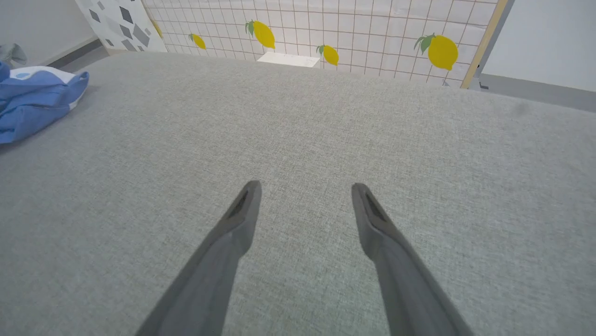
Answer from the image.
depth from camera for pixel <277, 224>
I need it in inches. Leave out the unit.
6.0
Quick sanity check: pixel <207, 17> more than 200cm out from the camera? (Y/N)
N
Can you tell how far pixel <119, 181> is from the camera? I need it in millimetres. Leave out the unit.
191
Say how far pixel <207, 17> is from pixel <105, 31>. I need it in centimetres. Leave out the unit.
76.9
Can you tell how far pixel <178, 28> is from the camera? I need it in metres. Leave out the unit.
0.981
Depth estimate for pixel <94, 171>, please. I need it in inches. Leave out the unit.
8.0
